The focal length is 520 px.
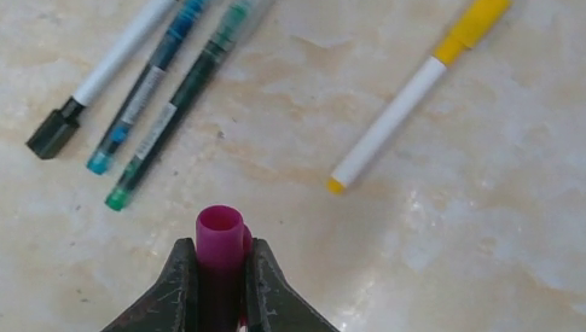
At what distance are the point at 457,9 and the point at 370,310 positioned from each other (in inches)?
5.54

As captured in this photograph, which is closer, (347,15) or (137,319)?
(137,319)

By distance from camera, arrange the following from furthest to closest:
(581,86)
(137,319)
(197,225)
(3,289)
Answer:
(3,289), (581,86), (197,225), (137,319)

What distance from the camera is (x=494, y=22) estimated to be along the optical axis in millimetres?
226

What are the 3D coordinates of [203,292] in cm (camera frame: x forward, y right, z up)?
(10.0, -1.7, -2.5)

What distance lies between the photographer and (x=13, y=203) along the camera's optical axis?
256 mm

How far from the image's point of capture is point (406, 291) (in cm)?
24.4

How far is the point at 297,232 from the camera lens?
0.246 meters

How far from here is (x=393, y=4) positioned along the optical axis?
238 millimetres

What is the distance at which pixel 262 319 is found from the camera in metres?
0.088

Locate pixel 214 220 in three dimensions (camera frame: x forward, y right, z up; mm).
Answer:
(122, -19, -13)

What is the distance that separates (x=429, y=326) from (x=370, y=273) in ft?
0.118

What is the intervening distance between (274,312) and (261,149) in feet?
0.520

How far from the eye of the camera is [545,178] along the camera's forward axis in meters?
0.238

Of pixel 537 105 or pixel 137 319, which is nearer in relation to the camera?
pixel 137 319

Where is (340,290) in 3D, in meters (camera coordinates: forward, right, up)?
(0.247, 0.021, -0.058)

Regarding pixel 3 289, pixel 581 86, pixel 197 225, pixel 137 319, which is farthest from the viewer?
pixel 3 289

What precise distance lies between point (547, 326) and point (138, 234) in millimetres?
193

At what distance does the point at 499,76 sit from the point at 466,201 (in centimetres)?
5.6

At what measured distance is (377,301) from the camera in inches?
9.67

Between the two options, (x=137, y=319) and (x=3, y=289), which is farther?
(x=3, y=289)

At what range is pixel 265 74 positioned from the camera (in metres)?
0.243
